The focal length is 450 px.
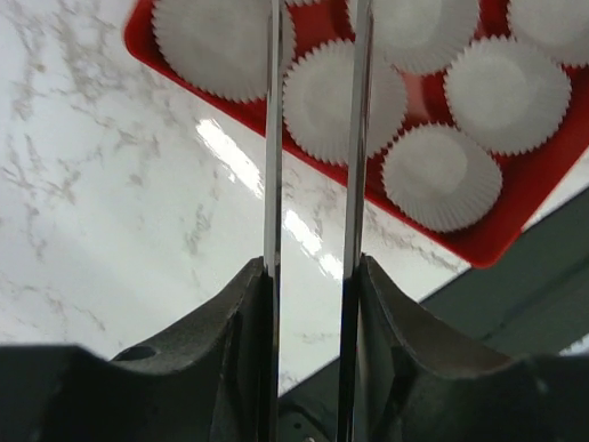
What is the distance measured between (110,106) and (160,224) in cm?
8.7

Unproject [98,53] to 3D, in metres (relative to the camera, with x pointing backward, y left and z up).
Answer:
(-0.286, 0.124, 0.107)

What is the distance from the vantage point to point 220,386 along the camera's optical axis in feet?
0.215

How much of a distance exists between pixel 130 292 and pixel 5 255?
3.64 inches

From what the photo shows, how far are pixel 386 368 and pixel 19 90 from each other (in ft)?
1.013

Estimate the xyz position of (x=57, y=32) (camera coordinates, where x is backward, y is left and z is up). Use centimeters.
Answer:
(-28.2, 14.8, 11.8)

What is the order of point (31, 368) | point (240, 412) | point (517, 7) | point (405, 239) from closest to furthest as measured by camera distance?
1. point (31, 368)
2. point (240, 412)
3. point (517, 7)
4. point (405, 239)

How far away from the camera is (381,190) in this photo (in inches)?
11.46

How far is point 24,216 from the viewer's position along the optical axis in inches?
12.77

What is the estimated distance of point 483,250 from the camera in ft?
0.915

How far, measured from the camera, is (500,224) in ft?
0.919

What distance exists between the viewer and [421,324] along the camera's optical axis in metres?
0.089

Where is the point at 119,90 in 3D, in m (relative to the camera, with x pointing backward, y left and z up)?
(-0.294, 0.114, 0.085)

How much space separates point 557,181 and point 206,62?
0.710ft

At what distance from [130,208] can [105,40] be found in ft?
0.368

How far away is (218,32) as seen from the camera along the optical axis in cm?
25.8

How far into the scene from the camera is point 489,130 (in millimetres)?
275

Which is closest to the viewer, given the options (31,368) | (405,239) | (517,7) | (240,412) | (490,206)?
(31,368)

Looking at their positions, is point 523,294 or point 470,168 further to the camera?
point 523,294

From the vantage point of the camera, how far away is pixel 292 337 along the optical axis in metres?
0.362

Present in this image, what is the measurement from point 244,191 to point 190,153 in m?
0.045

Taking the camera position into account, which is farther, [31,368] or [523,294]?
[523,294]

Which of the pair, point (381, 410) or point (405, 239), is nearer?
point (381, 410)
